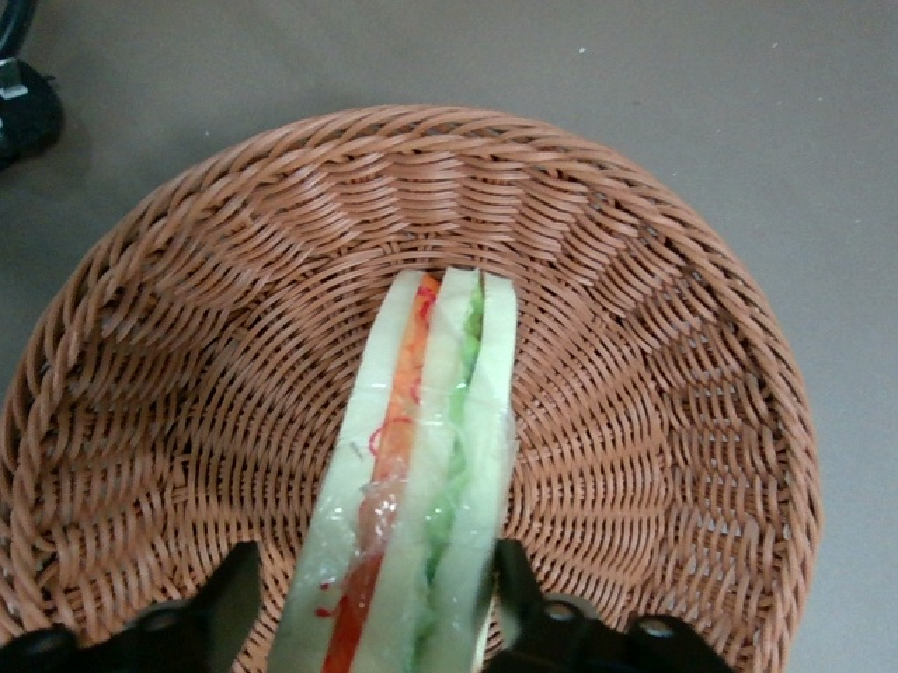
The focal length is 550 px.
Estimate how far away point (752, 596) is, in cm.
21.2
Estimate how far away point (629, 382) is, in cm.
23.6
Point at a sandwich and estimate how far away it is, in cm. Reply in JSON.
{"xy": [418, 490], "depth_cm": 15.5}
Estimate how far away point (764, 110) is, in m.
0.25
